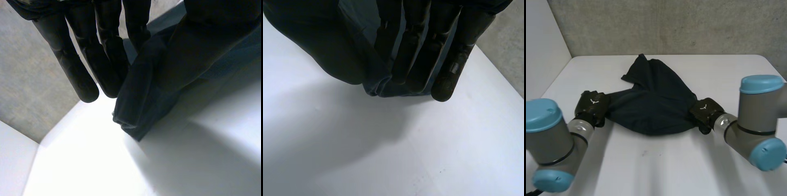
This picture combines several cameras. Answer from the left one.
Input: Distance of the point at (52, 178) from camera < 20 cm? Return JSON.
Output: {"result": false}
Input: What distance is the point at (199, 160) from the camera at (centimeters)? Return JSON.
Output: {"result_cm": 16.4}
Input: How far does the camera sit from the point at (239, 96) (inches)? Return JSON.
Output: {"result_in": 7.3}
